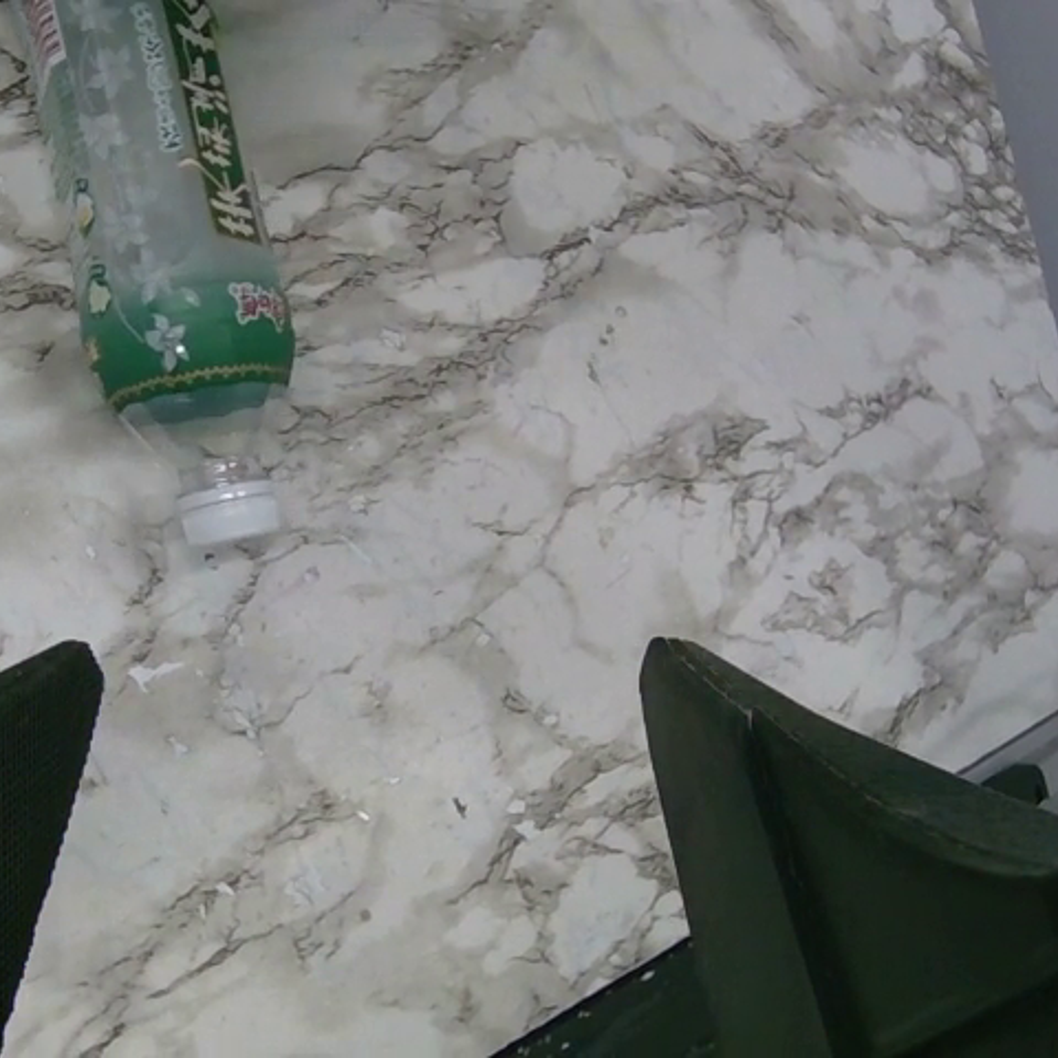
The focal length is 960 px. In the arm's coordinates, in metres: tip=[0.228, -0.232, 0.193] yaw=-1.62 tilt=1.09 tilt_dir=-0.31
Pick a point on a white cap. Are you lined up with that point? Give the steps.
White cap: at (232, 512)
Going straight down, the gripper lands at: (129, 676)
Offset right in the picture ≈ 0.024 m
Offset up in the picture ≈ 0.051 m
Picture right, in the arm's axes = (cos(yaw), sin(yaw)) = (cos(-1.62), sin(-1.62)) = (-0.049, -0.999)
Picture up, in the arm's axes = (-sin(yaw), cos(yaw)) = (0.999, -0.049)
Move = offset right · picture right + offset up · picture up = 0.024 · (-0.049, -0.999) + 0.051 · (0.999, -0.049) = (0.050, -0.026) m
New position = tip + move = (0.228, -0.232) + (0.050, -0.026) = (0.278, -0.258) m
Length of the move = √(0.050² + (-0.026)²) = 0.056 m
Lined up (within 0.02 m)? 0.056 ≥ 0.02, so no
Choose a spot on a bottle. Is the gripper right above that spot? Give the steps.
Bottle: at (188, 331)
Going straight down, the gripper lands at: (129, 676)
Offset right in the picture ≈ -0.001 m
Offset up in the picture ≈ 0.096 m
Picture right, in the arm's axes = (cos(yaw), sin(yaw)) = (cos(-1.62), sin(-1.62)) = (-0.049, -0.999)
Picture up, in the arm's axes = (-sin(yaw), cos(yaw)) = (0.999, -0.049)
Move = offset right · picture right + offset up · picture up = -0.001 · (-0.049, -0.999) + 0.096 · (0.999, -0.049) = (0.096, -0.004) m
New position = tip + move = (0.228, -0.232) + (0.096, -0.004) = (0.324, -0.236) m
Length of the move = √(0.096² + (-0.004)²) = 0.096 m
Lined up (within 0.02 m)? 0.096 ≥ 0.02, so no
